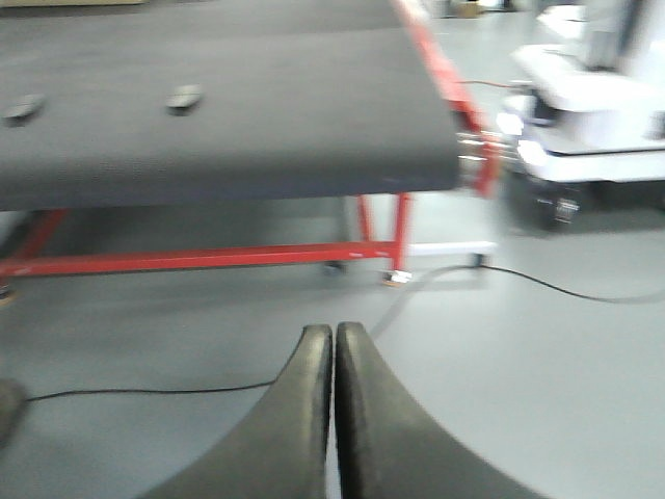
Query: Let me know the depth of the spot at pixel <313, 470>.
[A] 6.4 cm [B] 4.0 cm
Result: A
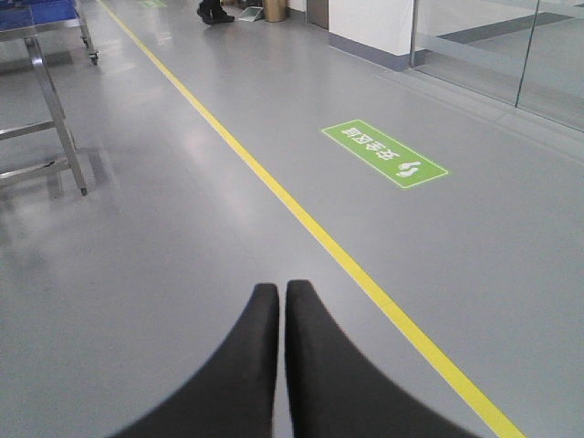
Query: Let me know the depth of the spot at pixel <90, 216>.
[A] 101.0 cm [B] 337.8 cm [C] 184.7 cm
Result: C
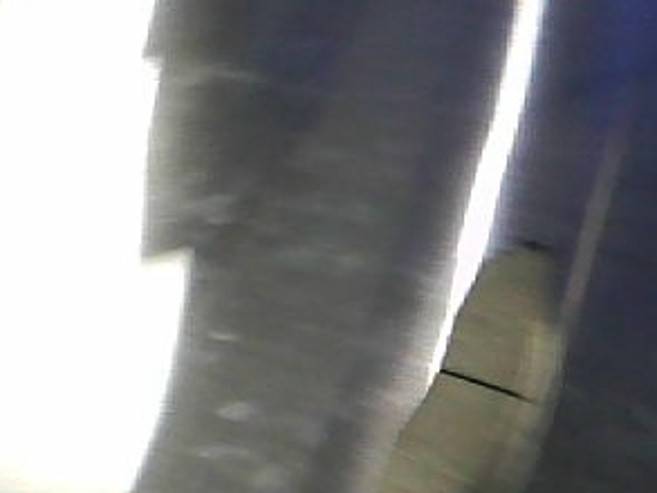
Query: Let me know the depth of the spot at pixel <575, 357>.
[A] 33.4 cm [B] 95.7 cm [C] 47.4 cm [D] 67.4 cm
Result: A
